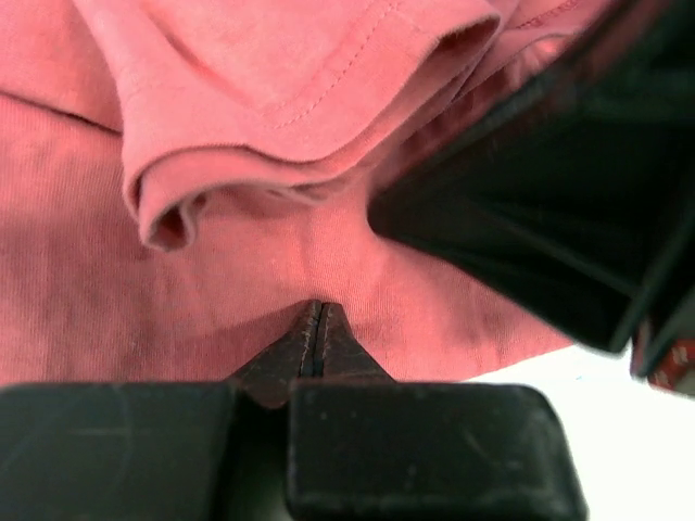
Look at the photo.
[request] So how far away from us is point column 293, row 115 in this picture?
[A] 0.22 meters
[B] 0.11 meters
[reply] B
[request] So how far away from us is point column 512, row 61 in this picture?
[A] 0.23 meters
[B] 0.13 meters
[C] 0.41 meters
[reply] B
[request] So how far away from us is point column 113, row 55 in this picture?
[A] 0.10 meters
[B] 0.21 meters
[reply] A
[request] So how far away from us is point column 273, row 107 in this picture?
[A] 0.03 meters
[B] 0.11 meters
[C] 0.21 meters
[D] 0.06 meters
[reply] B
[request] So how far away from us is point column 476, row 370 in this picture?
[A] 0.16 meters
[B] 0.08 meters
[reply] A
